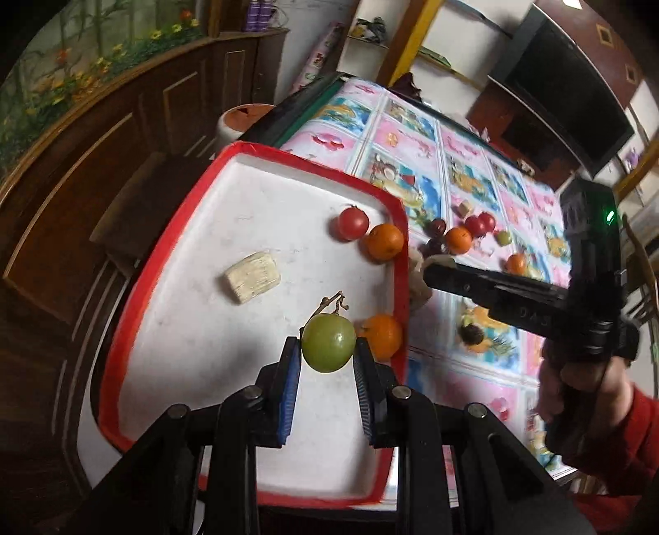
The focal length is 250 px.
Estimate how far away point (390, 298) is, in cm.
22.0
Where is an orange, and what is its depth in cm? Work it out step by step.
Pixel: (385, 241)
Edge pixels: (371, 229), (396, 256)
Size in pixels = √((396 - 371)² + (256 - 229)²) = 37 px
Real size ≈ 3.4 cm
Depth = focal length × real size / size in pixels = 250 × 3.4 / 37 = 23.0 cm
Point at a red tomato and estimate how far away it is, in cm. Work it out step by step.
Pixel: (351, 223)
Edge pixels: (339, 213), (362, 236)
Size in pixels = √((362 - 339)² + (236 - 213)²) = 33 px
Real size ≈ 3.0 cm
Depth = focal length × real size / size in pixels = 250 × 3.0 / 33 = 22.7 cm
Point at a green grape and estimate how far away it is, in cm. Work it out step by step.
Pixel: (328, 344)
Edge pixels: (301, 341), (354, 326)
Size in pixels = √((354 - 301)² + (341 - 326)²) = 55 px
Real size ≈ 2.4 cm
Depth = focal length × real size / size in pixels = 250 × 2.4 / 55 = 10.9 cm
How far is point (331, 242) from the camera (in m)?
0.236
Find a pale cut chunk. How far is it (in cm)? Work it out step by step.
Pixel: (252, 276)
Edge pixels: (230, 288), (275, 263)
Size in pixels = √((275 - 230)² + (288 - 263)²) = 51 px
Real size ≈ 3.7 cm
Depth = focal length × real size / size in pixels = 250 × 3.7 / 51 = 18.1 cm
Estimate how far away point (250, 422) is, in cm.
6.3
